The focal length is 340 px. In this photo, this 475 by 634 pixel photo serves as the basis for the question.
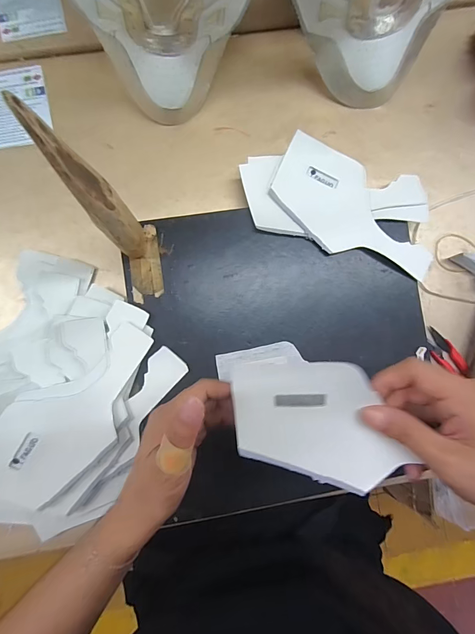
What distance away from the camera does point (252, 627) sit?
0.324 m

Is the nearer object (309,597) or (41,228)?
(309,597)

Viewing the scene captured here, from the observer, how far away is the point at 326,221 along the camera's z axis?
356 millimetres

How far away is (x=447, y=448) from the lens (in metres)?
0.206

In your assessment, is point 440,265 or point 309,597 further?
point 440,265

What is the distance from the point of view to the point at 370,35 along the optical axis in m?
0.334

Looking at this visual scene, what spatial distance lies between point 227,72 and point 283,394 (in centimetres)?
35.8

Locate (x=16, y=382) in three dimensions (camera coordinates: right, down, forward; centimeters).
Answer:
(-21.2, 6.3, 32.7)

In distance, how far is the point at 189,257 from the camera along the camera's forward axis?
35.7 cm

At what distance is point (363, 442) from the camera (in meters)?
0.238

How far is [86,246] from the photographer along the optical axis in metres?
0.377

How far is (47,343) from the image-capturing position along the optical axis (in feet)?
1.096

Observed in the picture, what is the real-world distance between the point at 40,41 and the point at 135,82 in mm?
134

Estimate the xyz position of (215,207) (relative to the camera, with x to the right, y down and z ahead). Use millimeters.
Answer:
(-24, -121, 379)

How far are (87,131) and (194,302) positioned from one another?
0.223 m

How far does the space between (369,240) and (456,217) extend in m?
0.128

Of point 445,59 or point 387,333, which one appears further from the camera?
point 445,59

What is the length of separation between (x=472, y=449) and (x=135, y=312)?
0.945 feet

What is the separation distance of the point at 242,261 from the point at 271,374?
0.512ft

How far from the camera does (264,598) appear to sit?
34.0cm

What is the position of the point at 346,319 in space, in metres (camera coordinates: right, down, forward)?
(0.114, 0.002, 0.357)
